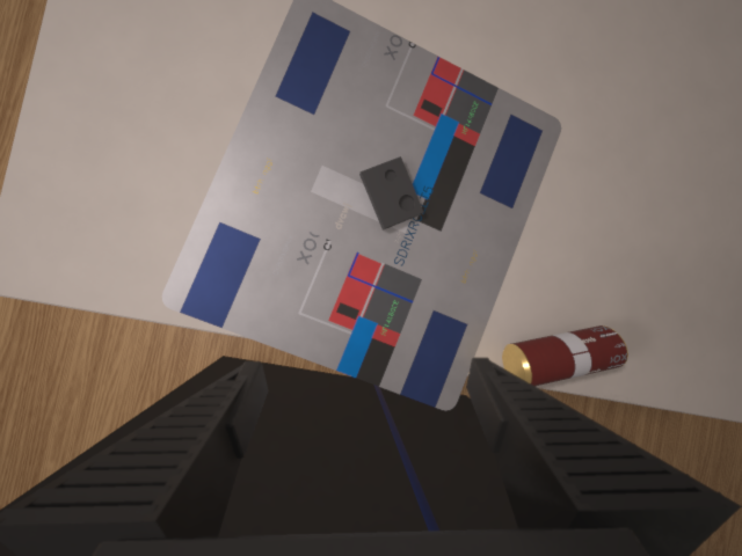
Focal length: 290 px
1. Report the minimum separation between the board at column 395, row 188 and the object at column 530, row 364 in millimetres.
193 mm
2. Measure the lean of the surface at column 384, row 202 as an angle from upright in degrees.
90°
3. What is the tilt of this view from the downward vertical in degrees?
7°
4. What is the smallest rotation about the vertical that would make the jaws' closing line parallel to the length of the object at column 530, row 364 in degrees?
8°
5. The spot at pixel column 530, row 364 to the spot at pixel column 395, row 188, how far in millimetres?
256 mm
